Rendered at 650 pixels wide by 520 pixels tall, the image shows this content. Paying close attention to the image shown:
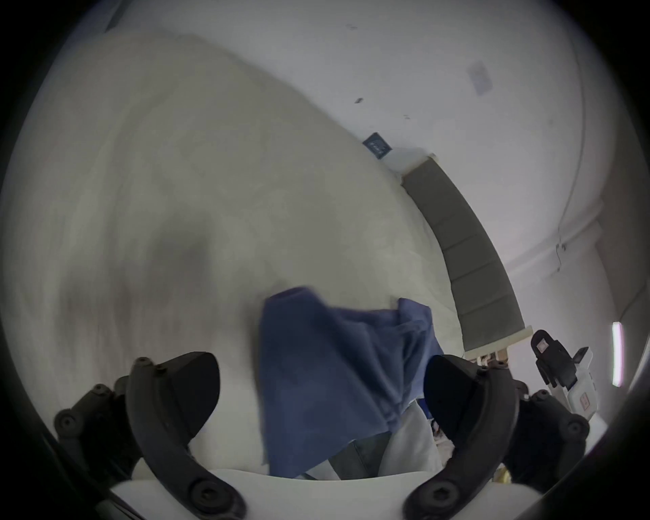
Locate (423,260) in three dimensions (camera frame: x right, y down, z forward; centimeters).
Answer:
(34.6, -0.3, 62.3)

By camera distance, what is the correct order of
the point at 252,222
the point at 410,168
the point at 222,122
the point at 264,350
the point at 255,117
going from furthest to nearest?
the point at 410,168
the point at 255,117
the point at 222,122
the point at 252,222
the point at 264,350

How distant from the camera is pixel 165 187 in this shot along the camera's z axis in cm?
12.4

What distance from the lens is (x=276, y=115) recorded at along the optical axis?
0.348m

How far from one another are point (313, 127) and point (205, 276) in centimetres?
54.0

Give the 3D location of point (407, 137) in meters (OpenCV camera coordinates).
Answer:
(0.524, -0.788, 1.002)

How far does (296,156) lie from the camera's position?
1.031 ft

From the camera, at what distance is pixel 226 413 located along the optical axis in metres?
0.095

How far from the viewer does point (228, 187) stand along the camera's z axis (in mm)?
178

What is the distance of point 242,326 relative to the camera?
137 mm

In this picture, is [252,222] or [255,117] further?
[255,117]

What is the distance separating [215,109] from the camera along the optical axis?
0.689 ft

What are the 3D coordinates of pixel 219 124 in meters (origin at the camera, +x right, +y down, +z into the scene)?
(-0.152, -0.198, 0.205)

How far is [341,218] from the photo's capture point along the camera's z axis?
12.89 inches

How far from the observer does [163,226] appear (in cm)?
11.5

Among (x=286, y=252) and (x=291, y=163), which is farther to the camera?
(x=291, y=163)

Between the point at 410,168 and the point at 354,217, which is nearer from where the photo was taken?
the point at 354,217

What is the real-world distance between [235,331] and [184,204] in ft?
0.383

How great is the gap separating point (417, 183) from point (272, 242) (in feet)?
3.832

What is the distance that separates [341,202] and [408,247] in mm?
299

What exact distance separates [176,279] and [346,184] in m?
0.395

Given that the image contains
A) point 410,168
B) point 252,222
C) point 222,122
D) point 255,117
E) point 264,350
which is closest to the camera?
point 264,350

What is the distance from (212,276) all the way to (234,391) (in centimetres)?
8.9
